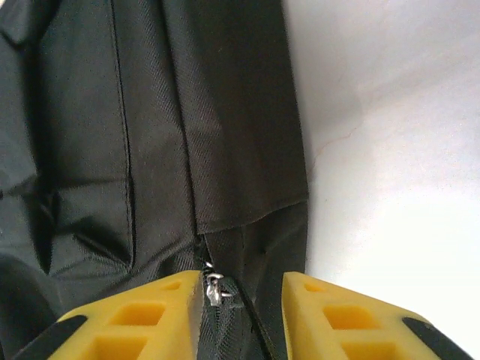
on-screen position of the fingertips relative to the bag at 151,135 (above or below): below
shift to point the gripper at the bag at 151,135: 0.039 metres to the left, then 0.033 metres up
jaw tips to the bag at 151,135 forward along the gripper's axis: 0.052 metres
